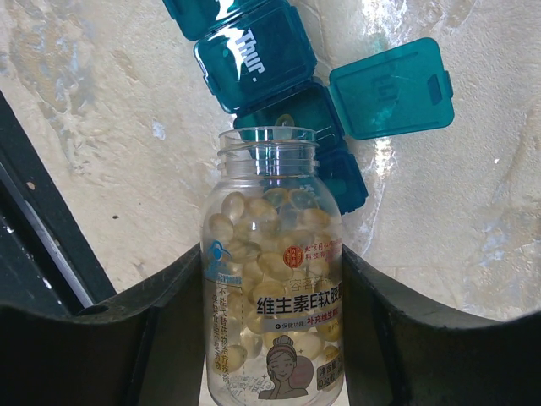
I'd like the distance from the camera to the spot at (220, 372).
10.5 cm
The spot at (22, 60) from the spot at (472, 370), distance?
20.1 cm
Ranking the spot at (22, 60) and the spot at (472, 370) by distance from the camera, which comes out farther?
the spot at (22, 60)
please estimate depth for the spot at (487, 76)
13.5 cm
